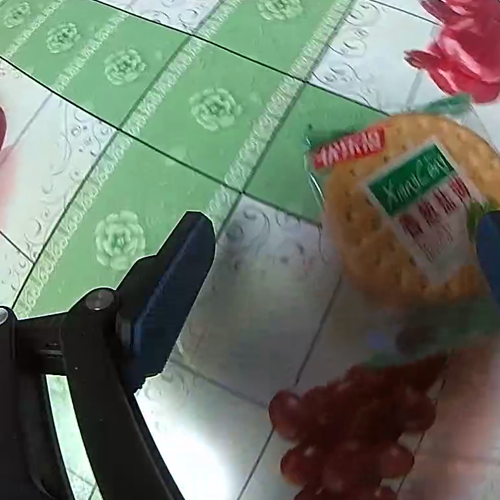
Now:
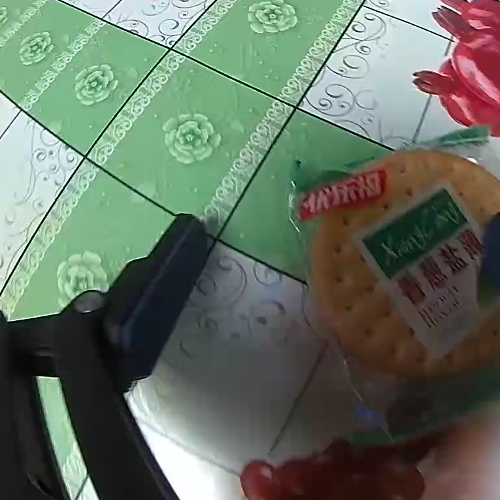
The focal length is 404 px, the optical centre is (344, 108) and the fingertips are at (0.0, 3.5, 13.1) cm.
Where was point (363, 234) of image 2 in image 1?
[368, 181]
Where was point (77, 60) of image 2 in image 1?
[104, 47]
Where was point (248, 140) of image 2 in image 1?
[265, 109]
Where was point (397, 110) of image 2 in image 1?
[392, 82]
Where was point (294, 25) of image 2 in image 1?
[299, 13]
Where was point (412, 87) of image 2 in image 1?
[404, 64]
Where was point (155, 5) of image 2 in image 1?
out of view
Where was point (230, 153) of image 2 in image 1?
[250, 120]
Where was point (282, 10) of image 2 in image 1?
[288, 0]
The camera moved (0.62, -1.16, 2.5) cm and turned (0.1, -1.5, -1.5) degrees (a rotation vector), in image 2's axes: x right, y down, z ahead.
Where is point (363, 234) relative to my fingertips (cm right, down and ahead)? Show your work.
Match in image 1: (368, 181)
Lens distortion: too large to triangulate
Depth by eye ≈ 11.0 cm
Right of the camera ≈ 0.5 cm
Down from the camera ≈ 3.6 cm
From the fingertips = (right, down, depth) - fingertips = (0.5, 3.6, 11.0) - (0.0, 3.5, 13.1) = (0.5, 0.1, -2.1) cm
If I closed now, would that point be between the fingertips? yes
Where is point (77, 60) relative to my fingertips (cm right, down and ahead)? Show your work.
Match in image 1: (104, 47)
Lens distortion: too large to triangulate
Depth by eye ≈ 15.0 cm
Right of the camera ≈ -11.8 cm
Down from the camera ≈ -2.1 cm
From the fingertips = (right, down, depth) - fingertips = (-11.8, -2.1, 15.0) - (0.0, 3.5, 13.1) = (-11.8, -5.6, 1.9) cm
If I closed now, would that point be between the fingertips? no
